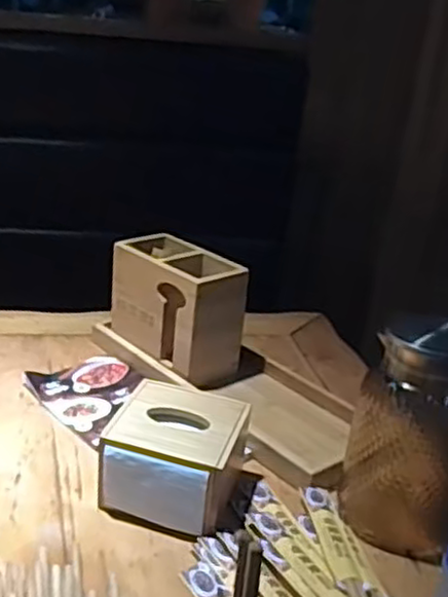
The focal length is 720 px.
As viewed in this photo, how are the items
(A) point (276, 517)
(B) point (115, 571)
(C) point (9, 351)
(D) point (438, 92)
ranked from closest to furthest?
(B) point (115, 571)
(A) point (276, 517)
(C) point (9, 351)
(D) point (438, 92)

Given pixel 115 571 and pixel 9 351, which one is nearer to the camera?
pixel 115 571

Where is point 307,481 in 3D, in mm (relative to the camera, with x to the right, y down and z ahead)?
(86, 190, 747)

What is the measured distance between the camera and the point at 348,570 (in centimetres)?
62.1

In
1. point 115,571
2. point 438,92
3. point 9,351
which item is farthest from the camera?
point 438,92

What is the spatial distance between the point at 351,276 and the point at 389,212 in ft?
0.685

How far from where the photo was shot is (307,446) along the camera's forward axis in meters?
0.818

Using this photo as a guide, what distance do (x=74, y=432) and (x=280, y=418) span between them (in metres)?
0.247

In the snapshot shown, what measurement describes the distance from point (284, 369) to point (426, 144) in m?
0.862

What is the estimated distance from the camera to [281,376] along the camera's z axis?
978 mm

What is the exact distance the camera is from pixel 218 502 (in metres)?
0.670

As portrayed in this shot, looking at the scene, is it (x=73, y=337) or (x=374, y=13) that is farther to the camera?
(x=374, y=13)

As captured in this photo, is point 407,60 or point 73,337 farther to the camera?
point 407,60

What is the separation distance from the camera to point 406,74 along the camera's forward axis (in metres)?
1.607

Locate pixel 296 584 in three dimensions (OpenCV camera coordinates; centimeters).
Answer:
(6.0, 24.0, 60.3)

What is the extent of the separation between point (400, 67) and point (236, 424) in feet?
3.888

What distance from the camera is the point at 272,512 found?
2.302 feet

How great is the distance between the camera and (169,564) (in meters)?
0.641

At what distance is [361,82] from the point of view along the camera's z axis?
1764mm

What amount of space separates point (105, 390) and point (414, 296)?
106.5 cm

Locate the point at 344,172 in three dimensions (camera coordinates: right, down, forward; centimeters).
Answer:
(30.9, -32.5, 187.6)

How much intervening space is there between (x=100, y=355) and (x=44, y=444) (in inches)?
8.55

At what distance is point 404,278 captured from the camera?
1.750 metres
